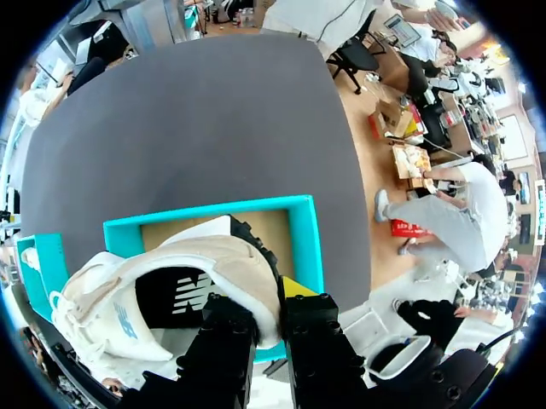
Is it pixel column 390, row 275 or pixel column 128, row 158 that's closer to the camera?
=> Pixel column 128, row 158.
Going by depth from the camera, is pixel column 407, row 100 the nearer one relative to pixel column 286, row 134?
=> Nope.
What's nearer the camera in this picture, pixel column 159, row 118 or pixel column 396, row 146?
=> Pixel column 159, row 118.
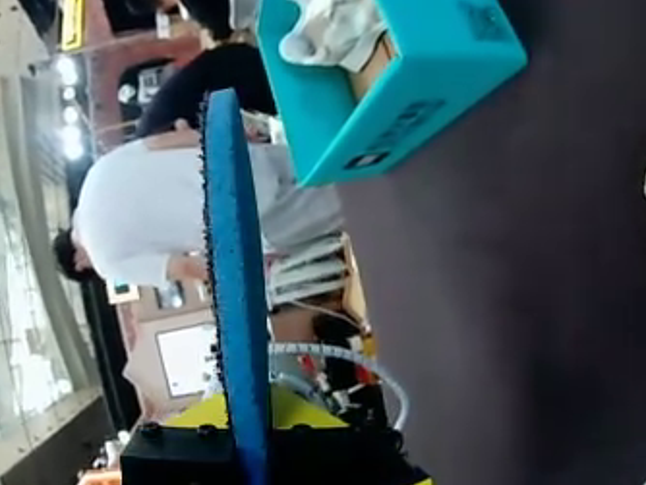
Is it the insole at column 231, row 263 or pixel column 341, row 41 that's closer to the camera?
=> The insole at column 231, row 263.
Going by depth from the camera, is pixel column 269, row 68 the nearer one relative to pixel column 41, row 366?
=> Yep.
What's nearer the camera in this picture, pixel column 86, row 33 or pixel column 554, row 441?
=> Pixel column 554, row 441.
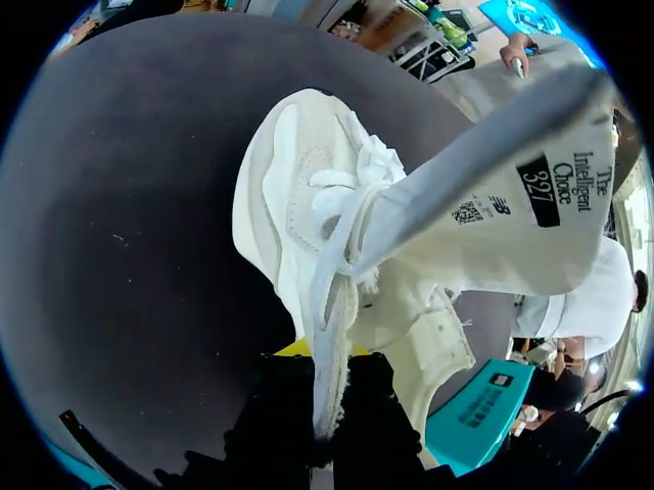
Is it pixel column 460, row 307 or pixel column 166, row 180 that's closer to the camera?
=> Pixel column 166, row 180.
What's nearer the camera in this picture, pixel column 248, row 371 or pixel column 164, row 209?
=> Pixel column 164, row 209.
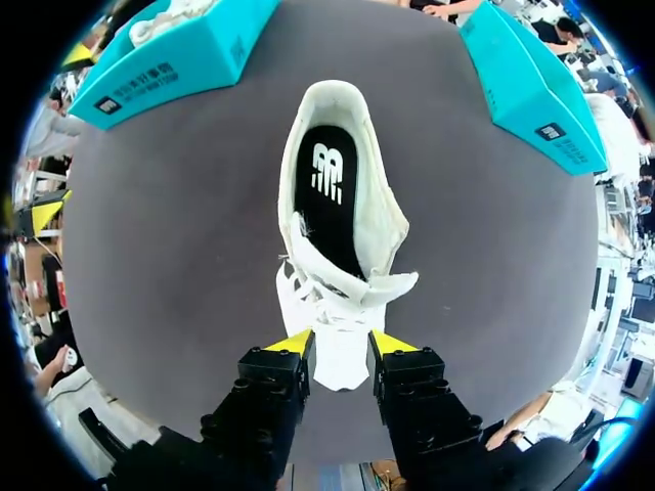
Is it the raised tongue at column 340, row 366 or pixel column 230, row 364 that's closer to the camera?
=> The raised tongue at column 340, row 366.
What's nearer the camera in this picture, pixel column 477, row 268 or pixel column 181, row 170?
=> Pixel column 181, row 170.
